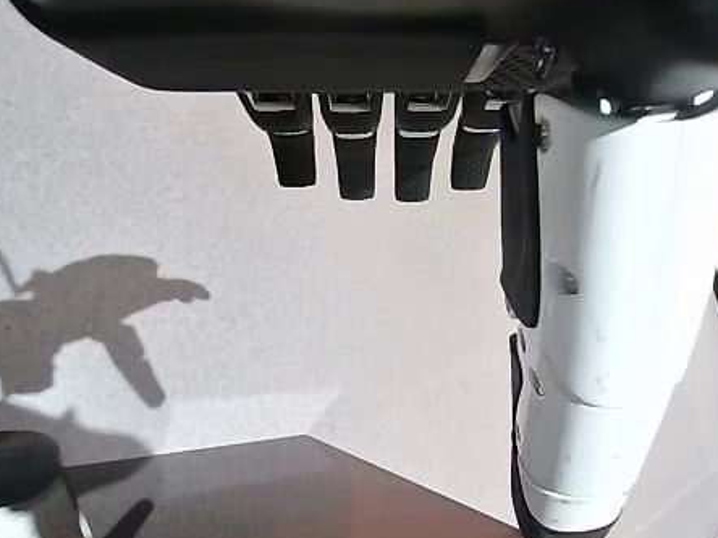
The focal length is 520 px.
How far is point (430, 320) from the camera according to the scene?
85.4 centimetres

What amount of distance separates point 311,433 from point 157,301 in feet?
0.838

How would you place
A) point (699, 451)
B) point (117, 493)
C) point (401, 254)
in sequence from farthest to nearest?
point (699, 451) → point (401, 254) → point (117, 493)

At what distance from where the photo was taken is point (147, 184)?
652 mm

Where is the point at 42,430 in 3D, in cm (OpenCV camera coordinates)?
(-30.8, 15.7, 54.4)

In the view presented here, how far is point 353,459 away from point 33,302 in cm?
36.9

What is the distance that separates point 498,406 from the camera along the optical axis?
0.891 m

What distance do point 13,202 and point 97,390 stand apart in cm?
21.7

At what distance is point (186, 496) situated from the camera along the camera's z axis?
1.519 ft

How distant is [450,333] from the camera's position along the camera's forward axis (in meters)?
0.870

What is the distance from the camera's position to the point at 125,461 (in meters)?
0.565

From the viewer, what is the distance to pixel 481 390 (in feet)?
2.880

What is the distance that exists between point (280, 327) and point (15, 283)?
295 millimetres

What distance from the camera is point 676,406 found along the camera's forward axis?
3.985ft

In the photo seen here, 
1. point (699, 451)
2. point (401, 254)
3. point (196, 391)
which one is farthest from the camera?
point (699, 451)

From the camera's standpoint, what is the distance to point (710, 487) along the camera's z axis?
1.215m

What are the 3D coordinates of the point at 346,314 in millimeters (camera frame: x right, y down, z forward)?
(-17, 66, 770)

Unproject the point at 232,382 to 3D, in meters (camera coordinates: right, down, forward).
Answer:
(-0.153, 0.137, 0.655)

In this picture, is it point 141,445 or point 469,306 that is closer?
point 141,445

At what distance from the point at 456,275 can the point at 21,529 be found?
2.160 ft

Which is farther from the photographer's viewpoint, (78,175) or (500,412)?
(500,412)

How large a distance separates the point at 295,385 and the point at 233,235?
21.3 centimetres

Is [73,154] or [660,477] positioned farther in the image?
[660,477]
